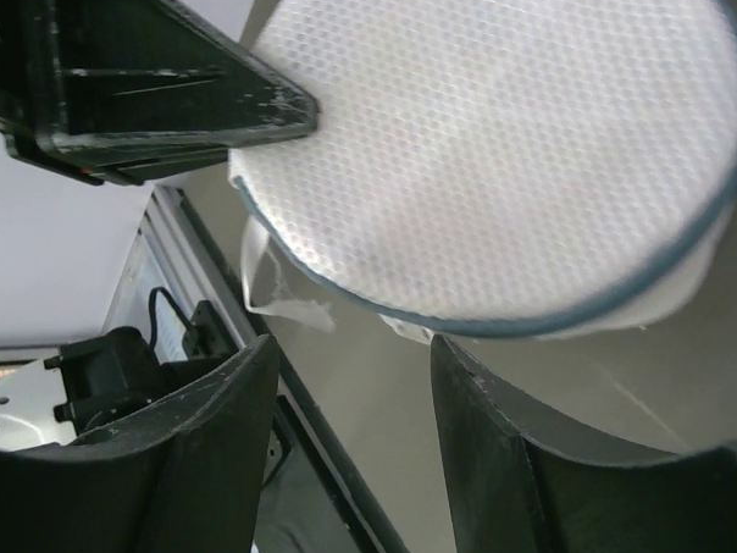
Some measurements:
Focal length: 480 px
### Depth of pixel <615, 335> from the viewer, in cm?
23.6 centimeters

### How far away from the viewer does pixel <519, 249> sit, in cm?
13.9 centimeters

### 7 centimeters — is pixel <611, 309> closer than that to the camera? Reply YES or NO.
NO

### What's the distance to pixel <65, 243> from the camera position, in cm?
61.6 centimeters

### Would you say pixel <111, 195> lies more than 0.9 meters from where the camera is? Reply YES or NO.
NO

